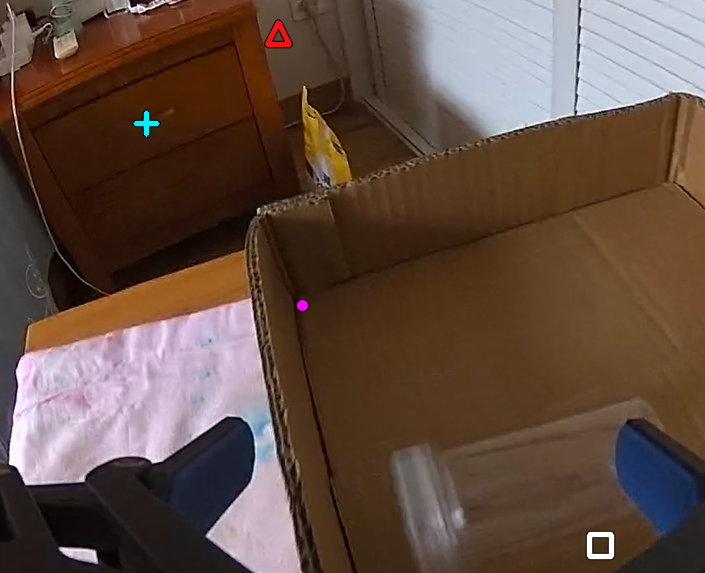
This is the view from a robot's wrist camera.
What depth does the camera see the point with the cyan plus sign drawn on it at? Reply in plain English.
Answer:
The camera's distance to the point with the cyan plus sign drawn on it comes out to 993 millimetres.
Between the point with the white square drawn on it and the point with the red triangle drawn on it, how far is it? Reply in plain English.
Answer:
The point with the white square drawn on it lies at a distance from the point with the red triangle drawn on it of about 1405 millimetres.
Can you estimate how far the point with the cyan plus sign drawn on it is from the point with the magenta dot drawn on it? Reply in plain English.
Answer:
From the point with the magenta dot drawn on it to the point with the cyan plus sign drawn on it it is 795 millimetres.
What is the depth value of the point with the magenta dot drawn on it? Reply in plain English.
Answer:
The range from the camera to the point with the magenta dot drawn on it is 328 millimetres.
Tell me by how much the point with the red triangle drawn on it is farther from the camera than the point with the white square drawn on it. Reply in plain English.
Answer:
The camera's distance to the point with the red triangle drawn on it is greater than its distance to the point with the white square drawn on it by 1184 millimetres.
